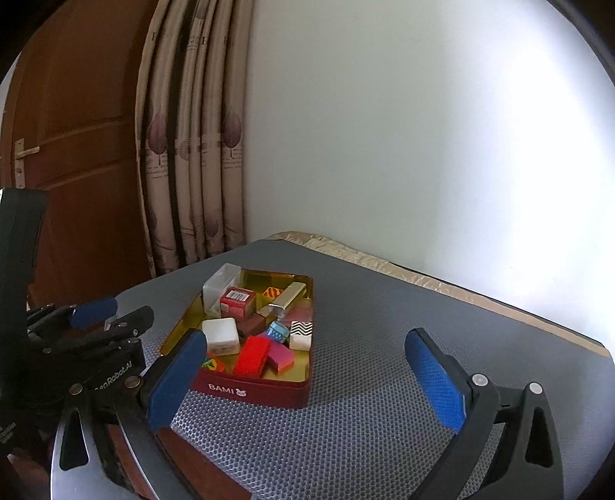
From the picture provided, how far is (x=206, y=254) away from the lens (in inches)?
34.99

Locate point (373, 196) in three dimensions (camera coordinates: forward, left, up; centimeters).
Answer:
(60.2, -18.0, 17.3)

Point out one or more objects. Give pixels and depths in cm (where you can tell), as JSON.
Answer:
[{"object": "white wall", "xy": [423, 135], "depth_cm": 46.5}, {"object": "barcode", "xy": [236, 295], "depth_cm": 34.9}, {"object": "grey mesh-covered table", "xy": [384, 365]}, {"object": "clear plastic case", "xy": [221, 283]}, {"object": "red block", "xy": [252, 356], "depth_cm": 26.9}, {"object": "gold bar", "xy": [285, 298], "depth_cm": 36.1}]

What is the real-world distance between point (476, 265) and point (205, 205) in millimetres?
896

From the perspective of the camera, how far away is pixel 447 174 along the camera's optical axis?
464 mm

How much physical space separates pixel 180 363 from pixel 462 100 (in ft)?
2.153

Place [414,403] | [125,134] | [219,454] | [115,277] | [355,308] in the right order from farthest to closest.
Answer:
[115,277] > [125,134] > [355,308] > [414,403] > [219,454]

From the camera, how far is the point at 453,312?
407 mm

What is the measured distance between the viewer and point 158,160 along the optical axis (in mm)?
606

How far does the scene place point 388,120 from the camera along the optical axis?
1.649 feet

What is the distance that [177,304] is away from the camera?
387 mm

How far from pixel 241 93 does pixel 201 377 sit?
93.3cm

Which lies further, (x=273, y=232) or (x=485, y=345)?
(x=273, y=232)

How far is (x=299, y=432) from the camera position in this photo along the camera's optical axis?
0.206m

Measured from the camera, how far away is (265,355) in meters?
0.274

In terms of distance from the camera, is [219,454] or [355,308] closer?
[219,454]

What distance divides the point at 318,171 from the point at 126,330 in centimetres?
66.1

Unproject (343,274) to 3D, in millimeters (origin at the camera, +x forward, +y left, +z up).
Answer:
(537, -84, -30)
